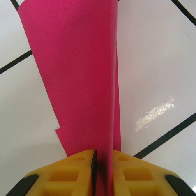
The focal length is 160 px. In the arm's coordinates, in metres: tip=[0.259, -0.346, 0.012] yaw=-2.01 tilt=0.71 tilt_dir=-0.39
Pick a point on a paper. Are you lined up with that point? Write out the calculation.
Paper: at (80, 81)
Where the gripper would land, going straight down: (101, 157)
Gap right in the picture ≈ -0.015 m
Gap up in the picture ≈ 0.047 m
Picture right, in the arm's axes = (cos(yaw), sin(yaw)) = (cos(-2.01), sin(-2.01)) = (-0.425, -0.905)
Picture up, in the arm's axes = (-sin(yaw), cos(yaw)) = (0.905, -0.425)
Move = gap right · picture right + gap up · picture up = -0.015 · (-0.425, -0.905) + 0.047 · (0.905, -0.425) = (0.049, -0.006) m
Goal = tip + move = (0.259, -0.346) + (0.049, -0.006) = (0.308, -0.352) m
Length of the move = √(0.049² + (-0.006)²) = 0.049 m
Lined up (within 0.02 m)? 0.049 ≥ 0.02, so no
